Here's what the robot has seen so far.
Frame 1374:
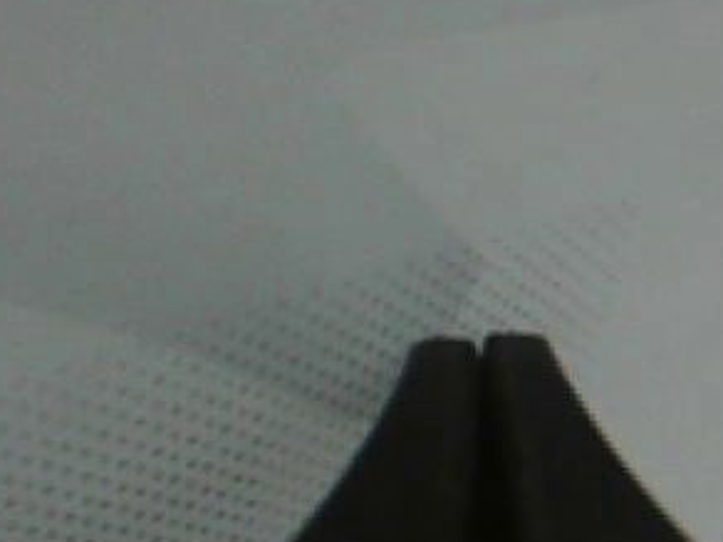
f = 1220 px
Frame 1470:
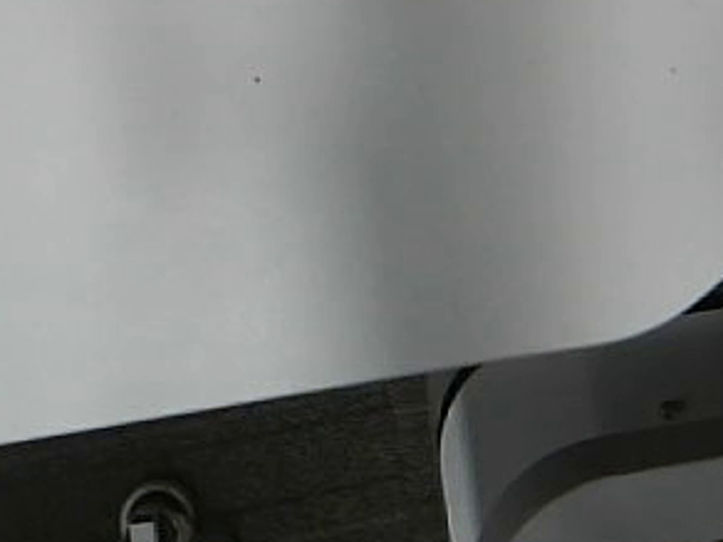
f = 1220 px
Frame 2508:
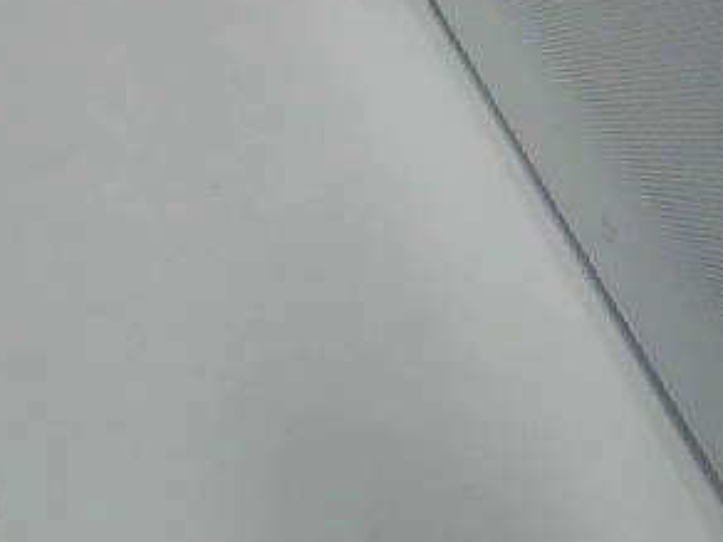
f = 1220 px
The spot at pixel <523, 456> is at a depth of 41.0 centimetres.
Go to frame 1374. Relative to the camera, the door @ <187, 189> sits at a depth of 9.6 centimetres.
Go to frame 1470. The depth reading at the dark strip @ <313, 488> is 128.1 centimetres.
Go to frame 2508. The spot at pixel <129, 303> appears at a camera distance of 45.2 centimetres.
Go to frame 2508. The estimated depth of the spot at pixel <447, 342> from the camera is 43.7 centimetres.
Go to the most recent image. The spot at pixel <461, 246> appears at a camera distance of 46.2 centimetres.
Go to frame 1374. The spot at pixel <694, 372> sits 15.8 centimetres from the camera.
